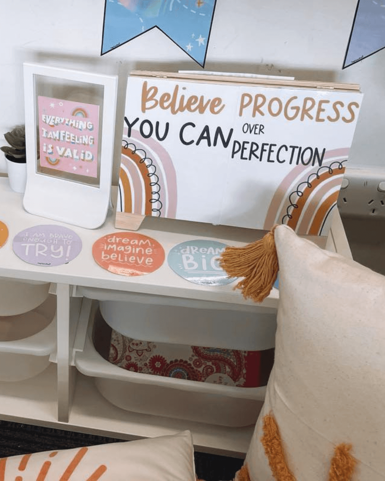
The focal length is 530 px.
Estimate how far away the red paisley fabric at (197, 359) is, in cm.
118.3
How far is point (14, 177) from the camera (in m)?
1.09
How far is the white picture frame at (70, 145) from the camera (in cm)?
104.0
